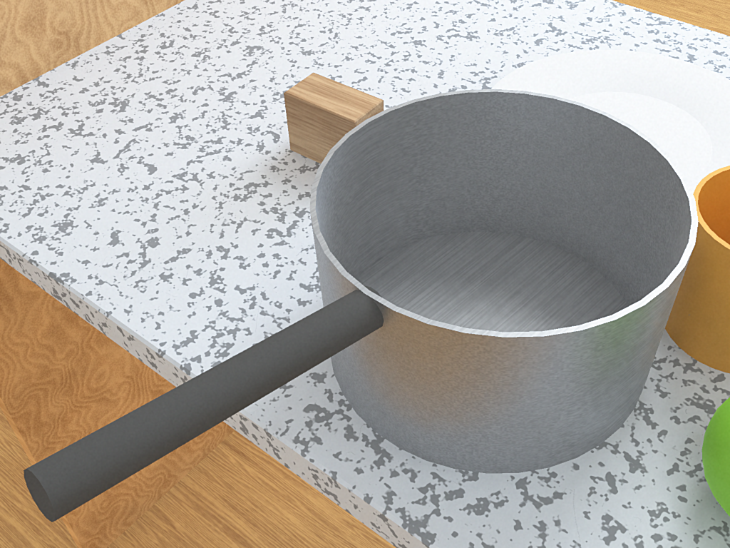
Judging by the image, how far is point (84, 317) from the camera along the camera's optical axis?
0.593 m

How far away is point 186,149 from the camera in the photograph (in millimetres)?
686

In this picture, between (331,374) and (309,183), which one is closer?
(331,374)

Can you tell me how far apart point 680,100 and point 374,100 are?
0.258 metres

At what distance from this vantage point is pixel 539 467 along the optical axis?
0.465 meters

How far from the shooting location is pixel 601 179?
1.727ft

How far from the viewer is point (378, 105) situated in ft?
2.058

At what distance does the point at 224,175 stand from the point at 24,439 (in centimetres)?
47.8

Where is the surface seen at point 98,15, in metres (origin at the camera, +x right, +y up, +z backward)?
(-0.245, 0.238, -0.793)

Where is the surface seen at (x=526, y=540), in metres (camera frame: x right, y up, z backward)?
(0.082, -0.135, -0.437)

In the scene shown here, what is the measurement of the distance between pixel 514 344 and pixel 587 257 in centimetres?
20.3

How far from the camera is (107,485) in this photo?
0.319 m

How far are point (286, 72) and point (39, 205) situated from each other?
246mm

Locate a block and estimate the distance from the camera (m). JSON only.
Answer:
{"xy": [324, 114], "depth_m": 0.627}

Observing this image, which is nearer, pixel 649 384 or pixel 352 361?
pixel 352 361

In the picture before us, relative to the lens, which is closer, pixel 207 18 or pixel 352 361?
pixel 352 361

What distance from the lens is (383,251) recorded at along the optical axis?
0.579 meters

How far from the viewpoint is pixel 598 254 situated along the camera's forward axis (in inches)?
22.00
